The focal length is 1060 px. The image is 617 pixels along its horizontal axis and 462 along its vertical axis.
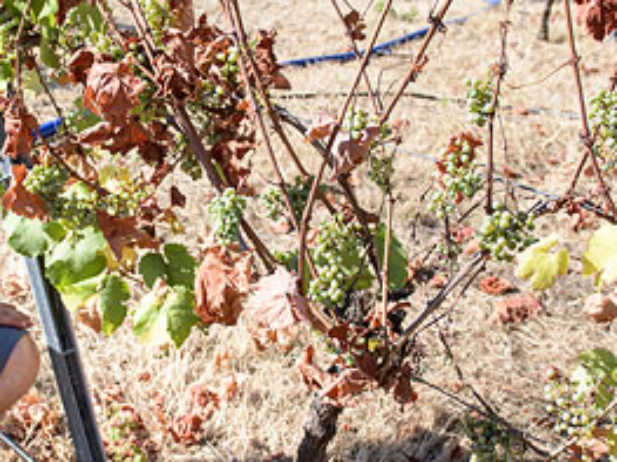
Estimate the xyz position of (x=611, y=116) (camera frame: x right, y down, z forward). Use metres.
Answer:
(0.48, -0.18, 1.74)

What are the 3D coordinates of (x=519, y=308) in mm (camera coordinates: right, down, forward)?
(702, 260, 3619)

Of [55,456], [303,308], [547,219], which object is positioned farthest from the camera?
[547,219]

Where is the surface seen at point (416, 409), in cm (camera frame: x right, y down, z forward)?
(31, 52, 311)

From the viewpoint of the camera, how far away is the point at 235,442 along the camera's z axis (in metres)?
2.94

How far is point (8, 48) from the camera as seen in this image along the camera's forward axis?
7.24 ft

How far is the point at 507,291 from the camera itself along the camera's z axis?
3.80 m

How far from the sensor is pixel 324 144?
74.9 inches

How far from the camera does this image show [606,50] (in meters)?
7.47

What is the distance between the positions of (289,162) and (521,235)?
2871 millimetres

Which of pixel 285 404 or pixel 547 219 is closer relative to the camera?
pixel 285 404

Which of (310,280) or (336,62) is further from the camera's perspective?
(336,62)

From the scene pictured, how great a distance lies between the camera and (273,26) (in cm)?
747

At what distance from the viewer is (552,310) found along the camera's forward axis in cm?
373

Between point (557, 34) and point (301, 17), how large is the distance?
1.90 meters

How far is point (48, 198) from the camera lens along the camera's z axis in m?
2.05

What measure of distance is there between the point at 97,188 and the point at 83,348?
4.43 ft

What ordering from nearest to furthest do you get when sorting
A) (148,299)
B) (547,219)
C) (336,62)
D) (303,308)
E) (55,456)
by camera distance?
1. (303,308)
2. (148,299)
3. (55,456)
4. (547,219)
5. (336,62)

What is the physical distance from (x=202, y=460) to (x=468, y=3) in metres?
7.04

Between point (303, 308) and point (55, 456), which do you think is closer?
point (303, 308)

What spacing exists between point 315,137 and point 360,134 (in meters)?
0.08

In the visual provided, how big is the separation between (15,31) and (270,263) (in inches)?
30.4

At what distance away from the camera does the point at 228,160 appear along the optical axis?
7.24 feet
